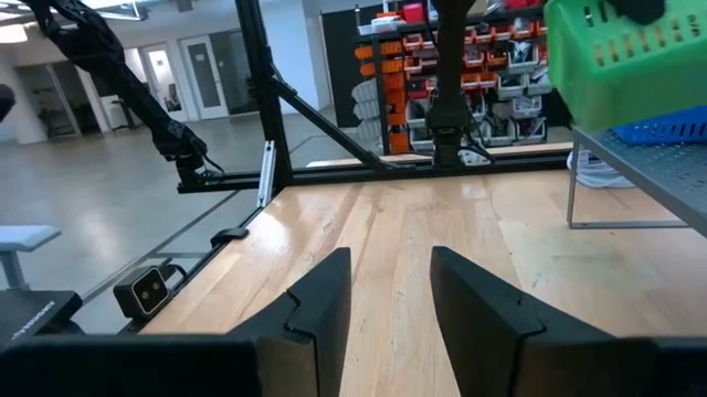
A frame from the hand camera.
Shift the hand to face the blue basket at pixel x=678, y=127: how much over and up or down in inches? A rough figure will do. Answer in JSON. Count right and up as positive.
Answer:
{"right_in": 12, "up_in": 0}
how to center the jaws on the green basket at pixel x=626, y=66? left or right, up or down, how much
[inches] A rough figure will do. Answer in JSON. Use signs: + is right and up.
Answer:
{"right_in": 6, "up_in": 2}
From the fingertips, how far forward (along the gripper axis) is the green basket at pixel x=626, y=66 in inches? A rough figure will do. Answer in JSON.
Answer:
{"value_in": 5}
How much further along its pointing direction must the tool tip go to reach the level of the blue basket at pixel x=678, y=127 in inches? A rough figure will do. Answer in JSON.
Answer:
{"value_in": 10}
